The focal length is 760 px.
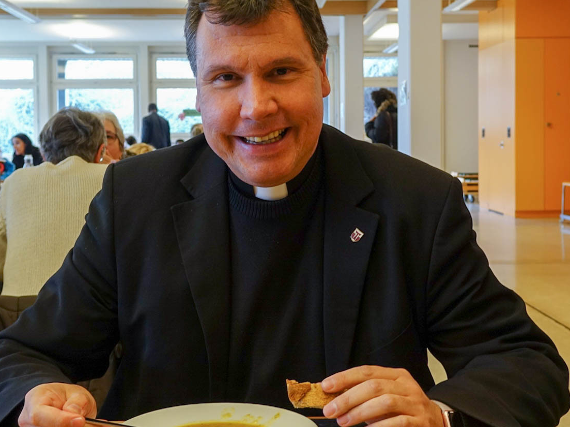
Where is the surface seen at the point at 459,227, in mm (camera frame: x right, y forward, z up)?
(296, 1329, -24)

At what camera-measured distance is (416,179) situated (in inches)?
54.0

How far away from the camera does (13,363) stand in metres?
1.20

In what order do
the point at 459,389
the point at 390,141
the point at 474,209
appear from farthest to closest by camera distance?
the point at 474,209
the point at 390,141
the point at 459,389

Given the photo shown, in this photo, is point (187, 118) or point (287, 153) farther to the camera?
point (187, 118)

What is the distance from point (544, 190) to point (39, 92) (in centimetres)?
1100

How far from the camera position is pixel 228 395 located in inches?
52.8

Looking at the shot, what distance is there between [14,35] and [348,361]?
50.8 ft

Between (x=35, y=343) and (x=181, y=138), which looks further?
(x=181, y=138)

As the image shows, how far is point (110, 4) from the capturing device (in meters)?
12.2

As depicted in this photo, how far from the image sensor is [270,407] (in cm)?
113

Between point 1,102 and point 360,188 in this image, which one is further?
point 1,102

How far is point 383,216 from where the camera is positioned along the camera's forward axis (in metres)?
1.34

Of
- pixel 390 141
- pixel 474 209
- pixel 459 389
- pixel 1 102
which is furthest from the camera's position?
pixel 1 102

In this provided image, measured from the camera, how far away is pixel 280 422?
1084mm

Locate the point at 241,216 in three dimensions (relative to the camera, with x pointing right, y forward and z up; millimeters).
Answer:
(-79, 1384, -6)

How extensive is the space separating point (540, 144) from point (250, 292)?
37.9ft

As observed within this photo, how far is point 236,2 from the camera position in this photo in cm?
119

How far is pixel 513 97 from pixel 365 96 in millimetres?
7945

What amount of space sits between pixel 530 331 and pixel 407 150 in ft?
20.5

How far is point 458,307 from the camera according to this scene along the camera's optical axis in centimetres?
128

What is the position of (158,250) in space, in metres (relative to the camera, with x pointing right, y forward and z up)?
(-0.23, 1.35, -0.07)

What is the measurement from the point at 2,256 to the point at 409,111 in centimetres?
507
